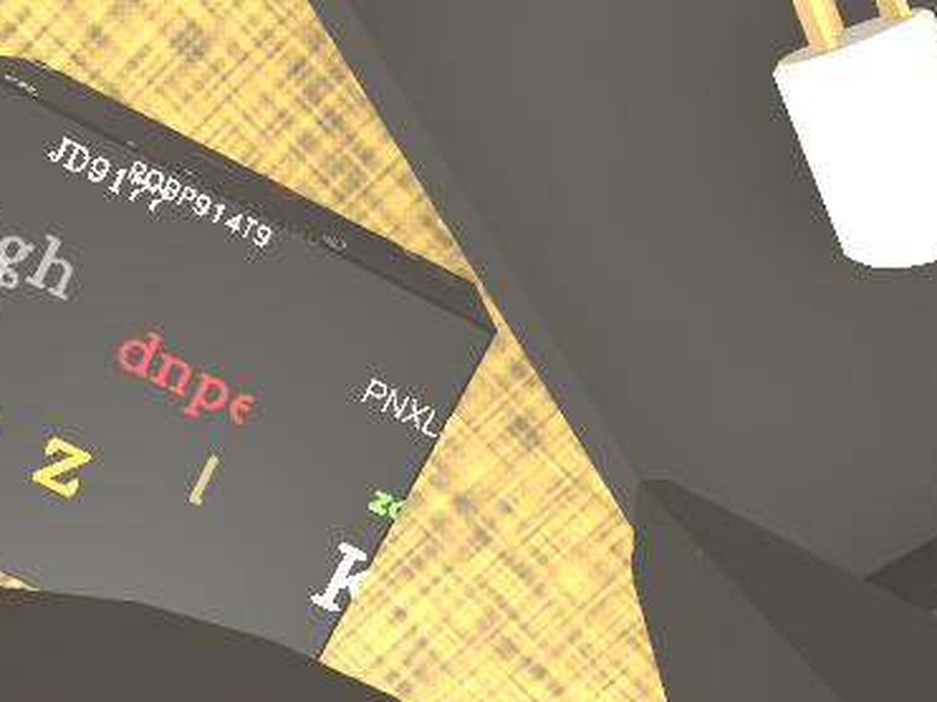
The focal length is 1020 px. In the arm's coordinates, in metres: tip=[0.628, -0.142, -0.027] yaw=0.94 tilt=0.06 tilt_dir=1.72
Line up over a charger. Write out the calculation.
Charger: at (885, 122)
Where the gripper would land: (283, 485)
Gap right in the picture ≈ 0.095 m
Gap up in the picture ≈ 0.058 m
Picture right, in the arm's axes = (cos(yaw), sin(yaw)) = (cos(0.94), sin(0.94)) = (0.590, 0.808)
Picture up, in the arm's axes = (-sin(yaw), cos(yaw)) = (-0.808, 0.590)
Move = gap right × picture right + gap up × picture up = 0.095 × (0.590, 0.808) + 0.058 × (-0.808, 0.590) = (0.009, 0.111) m
New position = tip + move = (0.628, -0.142) + (0.009, 0.111) = (0.637, -0.031) m
Length of the move = √(0.009² + 0.111²) = 0.111 m
Lined up to begin with (within 0.02 m)? 0.111 ≥ 0.02, so no
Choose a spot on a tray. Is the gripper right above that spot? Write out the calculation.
Tray: at (668, 130)
Where the gripper would land: (283, 485)
Gap right in the picture ≈ 0.067 m
Gap up in the picture ≈ 0.055 m
Picture right, in the arm's axes = (cos(yaw), sin(yaw)) = (cos(0.94), sin(0.94)) = (0.590, 0.808)
Picture up, in the arm's axes = (-sin(yaw), cos(yaw)) = (-0.808, 0.590)
Move = gap right × picture right + gap up × picture up = 0.067 × (0.590, 0.808) + 0.055 × (-0.808, 0.590) = (-0.005, 0.087) m
New position = tip + move = (0.628, -0.142) + (-0.005, 0.087) = (0.623, -0.055) m
Length of the move = √((-0.005)² + 0.087²) = 0.087 m
Lined up (within 0.02 m)? 0.087 ≥ 0.02, so no
